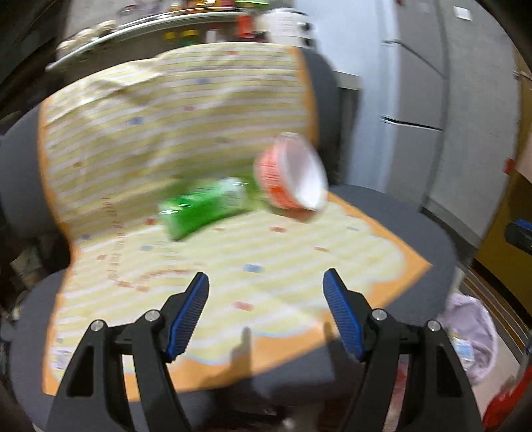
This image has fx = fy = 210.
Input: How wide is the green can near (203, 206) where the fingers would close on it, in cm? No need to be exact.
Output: 7
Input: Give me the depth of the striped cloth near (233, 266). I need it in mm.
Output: 261
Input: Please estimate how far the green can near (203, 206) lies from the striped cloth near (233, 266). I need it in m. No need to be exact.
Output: 0.13
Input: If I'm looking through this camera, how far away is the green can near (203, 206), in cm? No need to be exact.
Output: 33
